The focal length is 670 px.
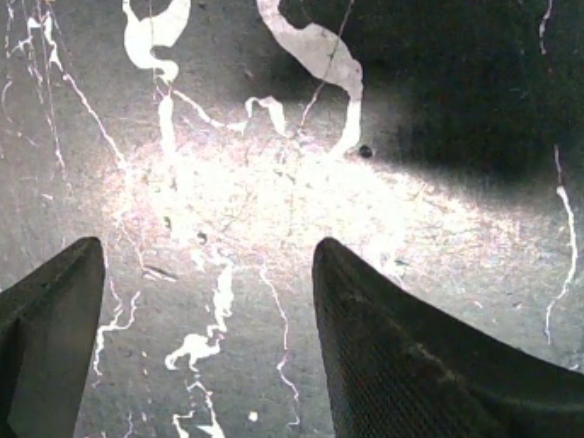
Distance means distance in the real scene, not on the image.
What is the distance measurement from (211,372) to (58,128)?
93 mm

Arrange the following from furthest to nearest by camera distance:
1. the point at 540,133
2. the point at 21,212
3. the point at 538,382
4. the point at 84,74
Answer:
the point at 21,212, the point at 84,74, the point at 540,133, the point at 538,382

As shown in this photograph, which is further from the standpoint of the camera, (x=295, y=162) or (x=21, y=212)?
(x=21, y=212)

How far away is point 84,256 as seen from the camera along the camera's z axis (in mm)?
126

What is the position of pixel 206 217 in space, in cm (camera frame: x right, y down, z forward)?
(-2.5, -0.1, 19.6)

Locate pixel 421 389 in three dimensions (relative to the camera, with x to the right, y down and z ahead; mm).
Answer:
(14, 18, 76)

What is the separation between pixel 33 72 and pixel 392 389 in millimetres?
151

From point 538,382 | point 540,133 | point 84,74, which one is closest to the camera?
point 538,382

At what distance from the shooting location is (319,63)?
0.547ft

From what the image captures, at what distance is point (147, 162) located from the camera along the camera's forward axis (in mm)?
193

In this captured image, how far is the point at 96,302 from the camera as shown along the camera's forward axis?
0.135 m

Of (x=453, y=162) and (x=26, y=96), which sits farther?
(x=26, y=96)

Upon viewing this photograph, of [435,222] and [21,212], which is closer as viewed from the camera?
[435,222]

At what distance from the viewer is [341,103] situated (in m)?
0.170

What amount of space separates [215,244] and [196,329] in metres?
0.033

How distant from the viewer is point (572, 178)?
16.4 cm

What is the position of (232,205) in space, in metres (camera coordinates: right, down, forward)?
(-0.017, -0.004, 0.191)

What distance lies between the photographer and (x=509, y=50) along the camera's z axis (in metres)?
0.154

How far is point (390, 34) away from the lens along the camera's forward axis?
0.523 ft

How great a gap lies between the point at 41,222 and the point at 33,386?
134 mm

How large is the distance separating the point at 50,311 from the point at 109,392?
0.495 feet

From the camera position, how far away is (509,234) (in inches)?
6.86

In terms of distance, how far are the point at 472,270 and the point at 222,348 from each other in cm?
8.2
